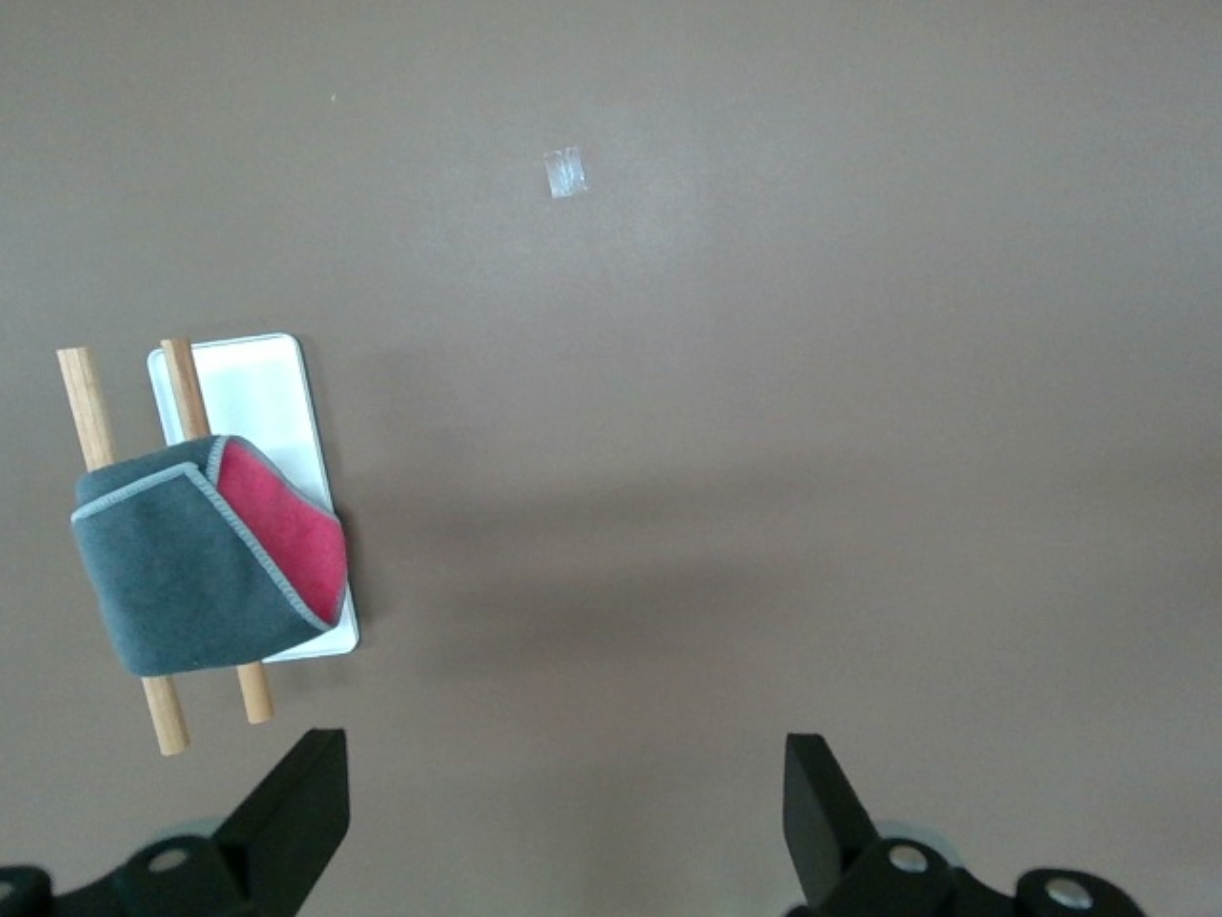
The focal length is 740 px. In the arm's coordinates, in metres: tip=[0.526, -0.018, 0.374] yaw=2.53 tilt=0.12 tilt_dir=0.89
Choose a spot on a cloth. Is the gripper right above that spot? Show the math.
Cloth: at (214, 562)
Going straight down, the gripper lands at: (607, 440)
Offset right in the picture ≈ -0.229 m
Offset up in the picture ≈ -0.046 m
Picture right, in the arm's axes = (cos(yaw), sin(yaw)) = (cos(2.53), sin(2.53)) = (-0.819, 0.574)
Picture up, in the arm's axes = (-sin(yaw), cos(yaw)) = (-0.574, -0.819)
Move = offset right * picture right + offset up * picture up = -0.229 * (-0.819, 0.574) + (-0.046) * (-0.574, -0.819) = (0.214, -0.094) m
New position = tip + move = (0.526, -0.018) + (0.214, -0.094) = (0.740, -0.112) m
Distance to move = sqrt(0.214^2 + (-0.094)^2) = 0.234 m
Lined up (within 0.02 m)? 0.234 >= 0.02, so no
